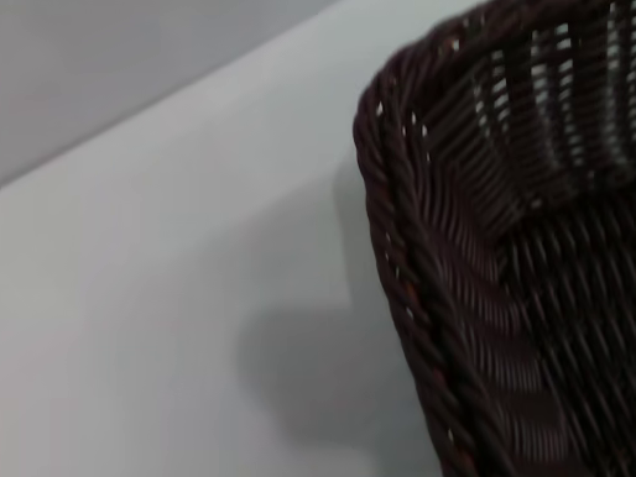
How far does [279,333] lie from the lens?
1.280 ft

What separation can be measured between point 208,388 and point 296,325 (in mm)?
55

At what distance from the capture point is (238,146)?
42.0 centimetres

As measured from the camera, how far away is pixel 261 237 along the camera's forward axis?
1.327 ft

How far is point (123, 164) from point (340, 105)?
12.7 centimetres

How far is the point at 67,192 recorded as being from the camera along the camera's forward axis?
0.42m

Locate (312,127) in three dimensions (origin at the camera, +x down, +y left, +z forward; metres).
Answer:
(-0.062, 0.003, 0.418)

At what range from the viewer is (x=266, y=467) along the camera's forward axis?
0.37 m

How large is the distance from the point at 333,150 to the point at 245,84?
0.07 meters

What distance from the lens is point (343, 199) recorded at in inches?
15.99

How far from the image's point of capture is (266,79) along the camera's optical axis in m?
0.43

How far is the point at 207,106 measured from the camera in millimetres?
429

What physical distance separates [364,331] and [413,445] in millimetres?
60

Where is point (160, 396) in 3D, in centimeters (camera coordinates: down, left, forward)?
(8.1, 8.0, 38.5)

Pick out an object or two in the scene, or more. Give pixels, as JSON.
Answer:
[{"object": "basket", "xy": [541, 246]}]
